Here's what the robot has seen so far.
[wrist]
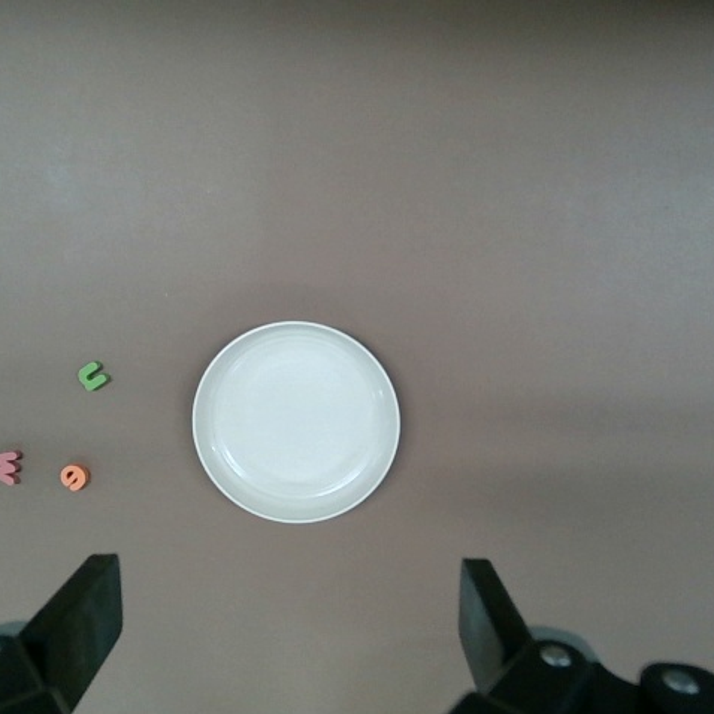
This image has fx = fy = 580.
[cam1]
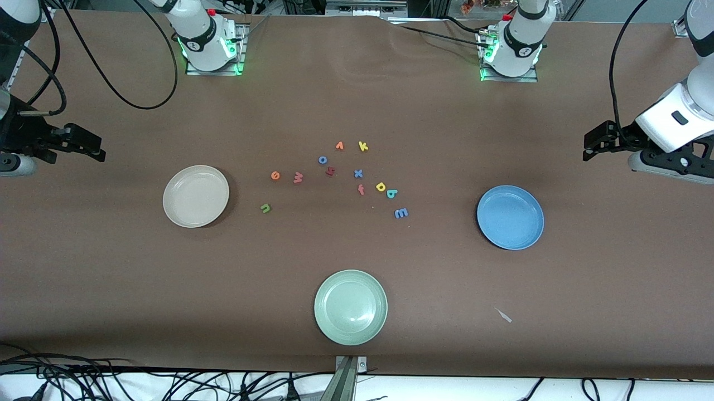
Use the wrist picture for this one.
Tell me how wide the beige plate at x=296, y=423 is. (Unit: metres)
Best guess: 0.200 meters.
